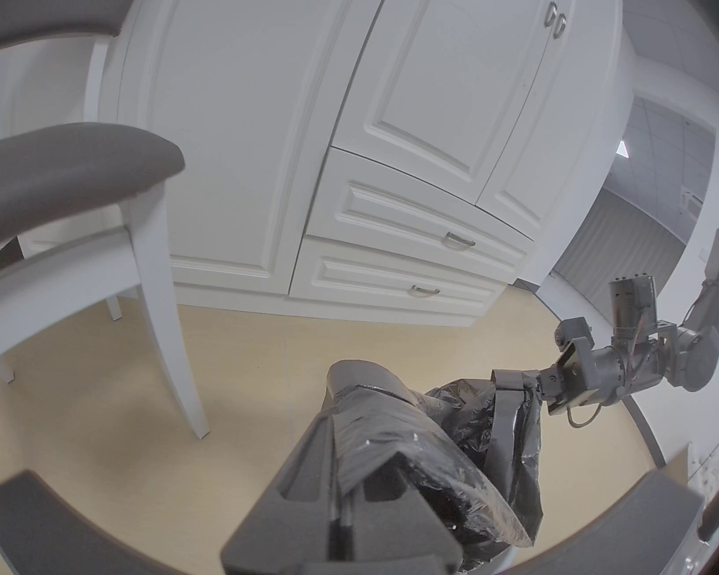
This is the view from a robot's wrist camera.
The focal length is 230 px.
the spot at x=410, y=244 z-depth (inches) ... 22.0
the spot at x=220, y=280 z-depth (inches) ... 18.9
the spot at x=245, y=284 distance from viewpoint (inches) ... 20.2
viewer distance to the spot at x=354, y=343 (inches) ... 25.3
